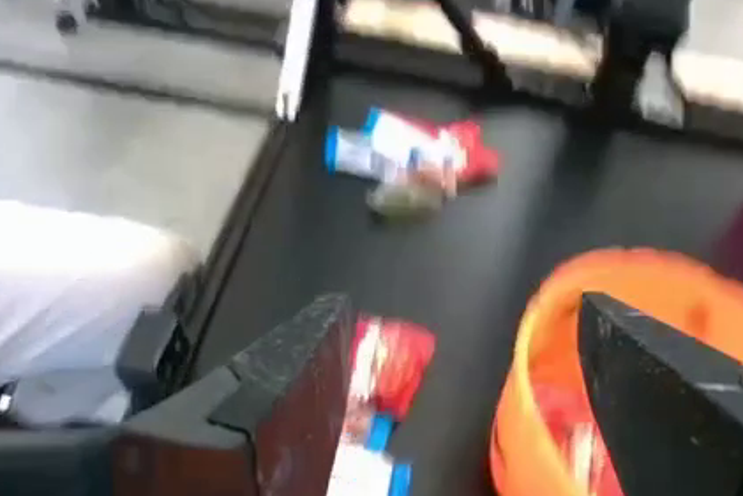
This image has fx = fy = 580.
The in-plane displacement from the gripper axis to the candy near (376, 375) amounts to 3.5 cm left and 18.0 cm down.
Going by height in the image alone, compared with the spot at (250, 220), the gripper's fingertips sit lower.
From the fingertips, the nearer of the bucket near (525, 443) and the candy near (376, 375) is the bucket.
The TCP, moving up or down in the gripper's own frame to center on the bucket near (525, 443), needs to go 15.1 cm down.
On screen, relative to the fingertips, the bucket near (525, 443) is lower.
